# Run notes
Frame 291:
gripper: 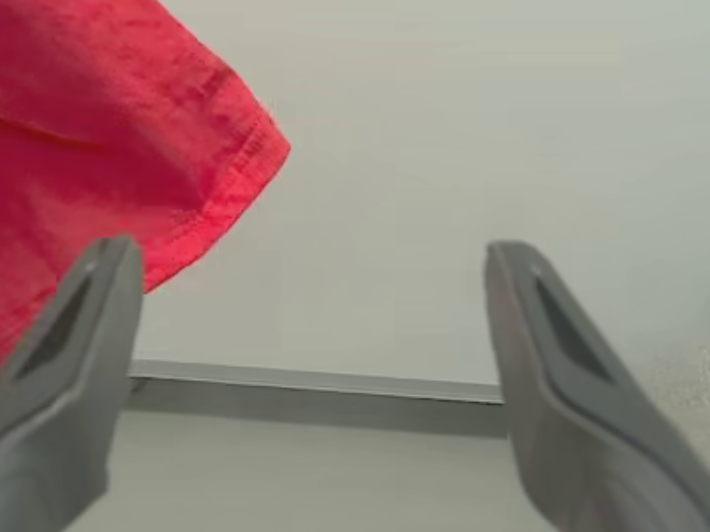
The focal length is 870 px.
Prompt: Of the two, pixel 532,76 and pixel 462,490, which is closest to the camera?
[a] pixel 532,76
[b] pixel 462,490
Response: [a] pixel 532,76

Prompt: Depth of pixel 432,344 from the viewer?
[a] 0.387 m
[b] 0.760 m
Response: [b] 0.760 m

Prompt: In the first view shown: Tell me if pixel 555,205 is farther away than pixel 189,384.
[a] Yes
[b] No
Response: [b] No

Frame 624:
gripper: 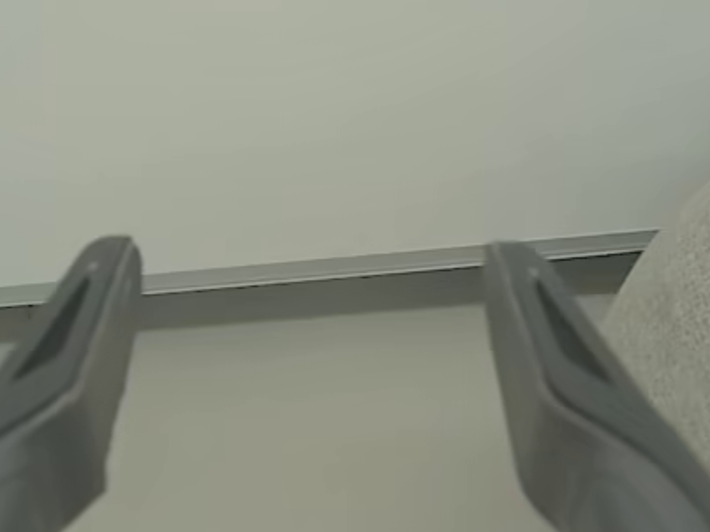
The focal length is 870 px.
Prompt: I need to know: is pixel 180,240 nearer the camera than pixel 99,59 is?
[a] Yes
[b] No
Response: [b] No

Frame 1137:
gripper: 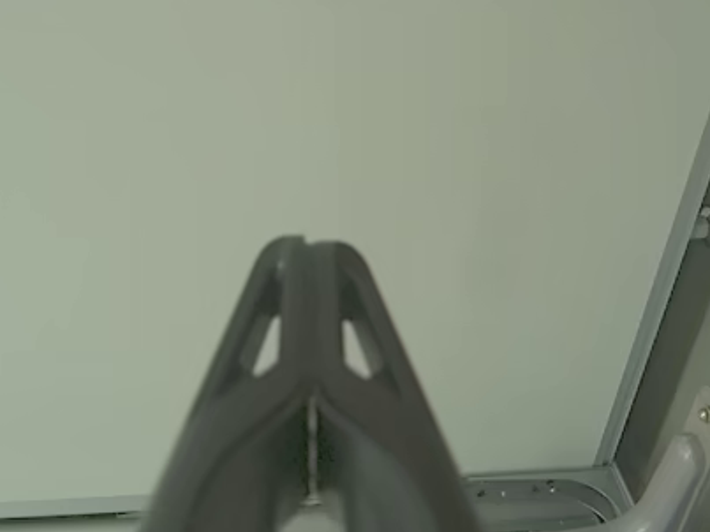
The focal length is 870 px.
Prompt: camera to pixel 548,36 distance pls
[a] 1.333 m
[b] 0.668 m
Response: [b] 0.668 m

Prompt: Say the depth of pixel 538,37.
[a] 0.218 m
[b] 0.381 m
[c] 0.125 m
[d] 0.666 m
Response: [d] 0.666 m

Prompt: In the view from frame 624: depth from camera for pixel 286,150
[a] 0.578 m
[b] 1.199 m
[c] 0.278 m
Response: [a] 0.578 m

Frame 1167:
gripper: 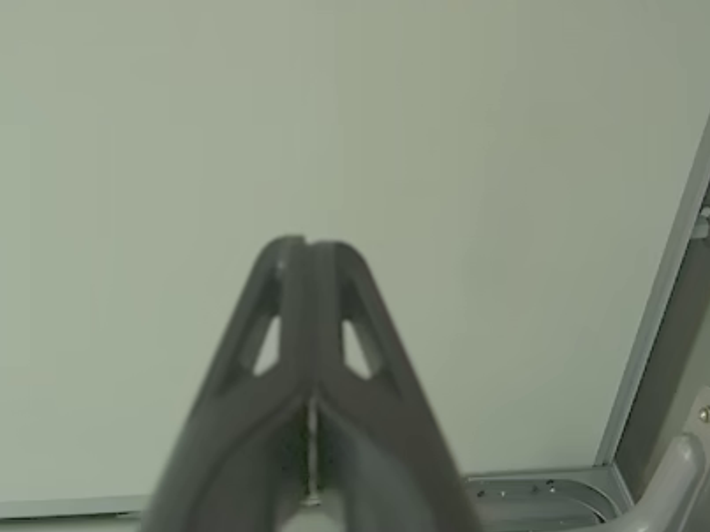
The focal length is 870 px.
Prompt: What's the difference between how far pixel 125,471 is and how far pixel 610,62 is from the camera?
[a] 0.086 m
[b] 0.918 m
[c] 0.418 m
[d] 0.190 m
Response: [d] 0.190 m

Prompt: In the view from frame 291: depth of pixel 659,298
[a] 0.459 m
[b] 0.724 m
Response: [b] 0.724 m

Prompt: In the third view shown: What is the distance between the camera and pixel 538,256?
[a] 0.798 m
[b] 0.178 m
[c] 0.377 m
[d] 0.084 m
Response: [a] 0.798 m

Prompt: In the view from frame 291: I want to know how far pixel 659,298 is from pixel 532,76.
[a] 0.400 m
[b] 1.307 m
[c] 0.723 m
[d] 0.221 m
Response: [d] 0.221 m

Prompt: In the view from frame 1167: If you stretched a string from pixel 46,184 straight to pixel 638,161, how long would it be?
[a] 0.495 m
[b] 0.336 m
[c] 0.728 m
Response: [a] 0.495 m

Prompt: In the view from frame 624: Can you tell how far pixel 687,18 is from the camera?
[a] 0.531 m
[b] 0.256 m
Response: [a] 0.531 m

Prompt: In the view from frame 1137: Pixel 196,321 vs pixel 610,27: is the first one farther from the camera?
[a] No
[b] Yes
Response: [b] Yes

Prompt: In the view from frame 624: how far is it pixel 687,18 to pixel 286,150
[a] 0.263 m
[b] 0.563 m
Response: [a] 0.263 m

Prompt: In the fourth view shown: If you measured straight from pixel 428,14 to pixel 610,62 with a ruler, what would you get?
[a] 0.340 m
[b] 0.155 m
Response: [b] 0.155 m

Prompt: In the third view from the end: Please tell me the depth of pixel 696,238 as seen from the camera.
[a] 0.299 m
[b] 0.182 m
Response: [a] 0.299 m

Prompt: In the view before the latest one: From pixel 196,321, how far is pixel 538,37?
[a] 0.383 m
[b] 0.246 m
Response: [a] 0.383 m

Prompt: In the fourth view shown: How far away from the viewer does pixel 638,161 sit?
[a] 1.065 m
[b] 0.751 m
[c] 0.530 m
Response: [b] 0.751 m

